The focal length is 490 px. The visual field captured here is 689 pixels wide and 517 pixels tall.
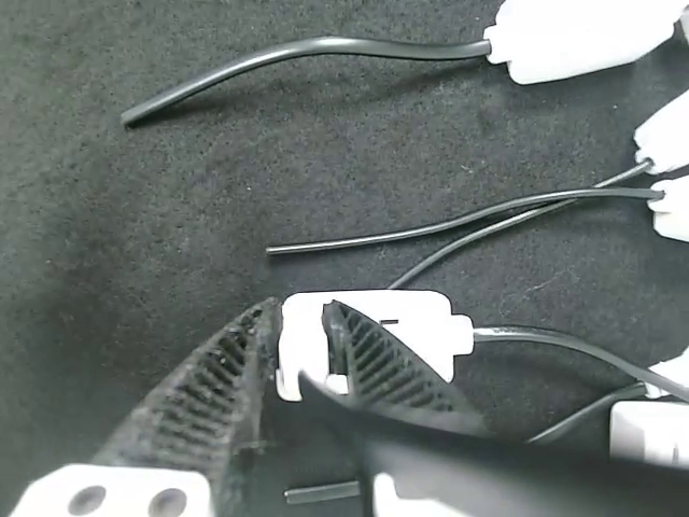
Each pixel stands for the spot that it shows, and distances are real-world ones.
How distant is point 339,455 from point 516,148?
12.2cm

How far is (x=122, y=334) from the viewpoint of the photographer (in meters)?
0.163

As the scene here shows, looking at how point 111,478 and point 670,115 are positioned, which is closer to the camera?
point 111,478

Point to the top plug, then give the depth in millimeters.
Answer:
[581,39], 156 millimeters

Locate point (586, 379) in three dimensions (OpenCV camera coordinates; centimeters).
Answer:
(8.6, 4.4, 17.0)

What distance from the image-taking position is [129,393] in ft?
0.530

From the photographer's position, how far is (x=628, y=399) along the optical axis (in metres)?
0.170

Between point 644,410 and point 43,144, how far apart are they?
218mm

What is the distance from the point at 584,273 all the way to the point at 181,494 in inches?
5.93

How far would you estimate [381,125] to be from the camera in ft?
0.563

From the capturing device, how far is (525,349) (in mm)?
170

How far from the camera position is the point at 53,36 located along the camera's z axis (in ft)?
0.552

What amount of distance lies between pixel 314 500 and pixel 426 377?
0.291ft

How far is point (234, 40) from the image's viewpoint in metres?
0.171

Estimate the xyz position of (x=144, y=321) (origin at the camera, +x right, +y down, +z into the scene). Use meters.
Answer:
(-0.064, 0.023, 0.163)

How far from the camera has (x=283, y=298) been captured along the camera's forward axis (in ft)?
0.546

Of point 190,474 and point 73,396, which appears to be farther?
point 73,396
